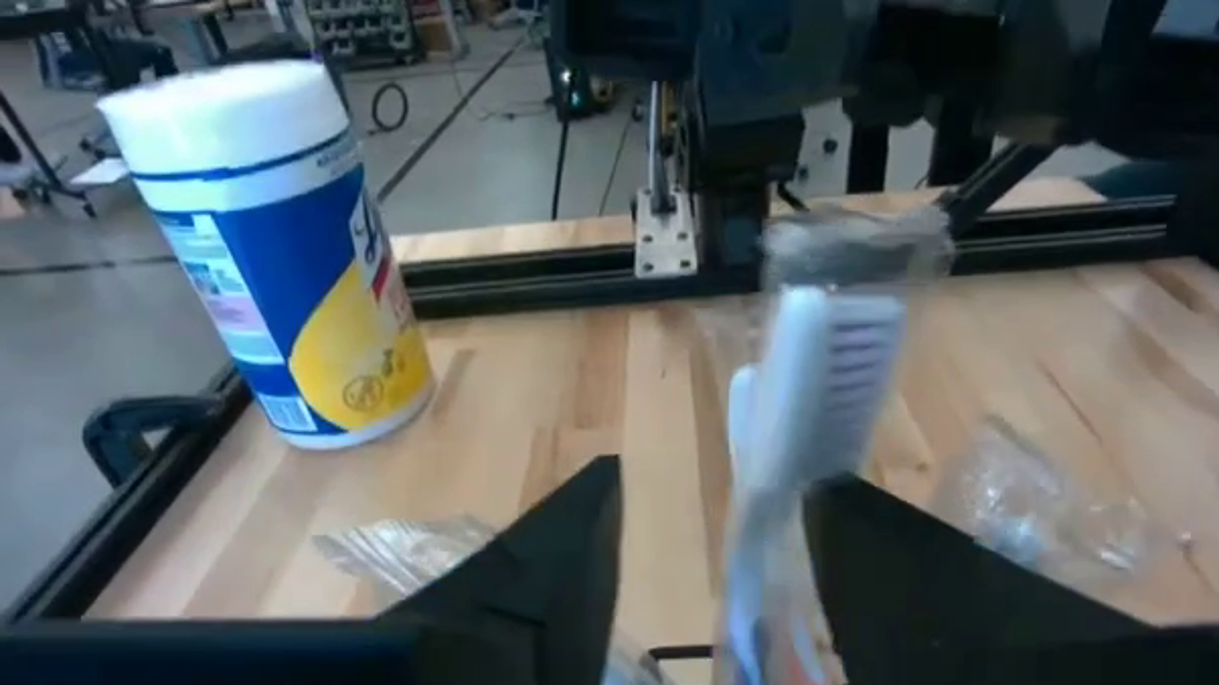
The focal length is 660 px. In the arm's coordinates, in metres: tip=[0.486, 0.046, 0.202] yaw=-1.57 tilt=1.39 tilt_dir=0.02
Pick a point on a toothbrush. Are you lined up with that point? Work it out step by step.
Toothbrush: pixel (798, 438)
Going straight down, the gripper lands: below the picture
Gap right in the picture: about 0.014 m
Gap up in the picture: about 0.002 m
Picture right, in the arm's axes = (cos(yaw), sin(yaw)) = (cos(-1.57), sin(-1.57)) = (0.001, -1.000)
Picture up, in the arm's axes = (-sin(yaw), cos(yaw)) = (1.000, 0.001)
Move = gap right * picture right + gap up * picture up = 0.014 * (0.001, -1.000) + 0.002 * (1.000, 0.001) = (0.002, -0.014) m
Target = tip + move = (0.486, 0.046) + (0.002, -0.014) = (0.488, 0.032) m
Length of the move = sqrt(0.002^2 + (-0.014)^2) = 0.014 m
Lined up (within 0.02 m)? 0.014 < 0.02, so yes
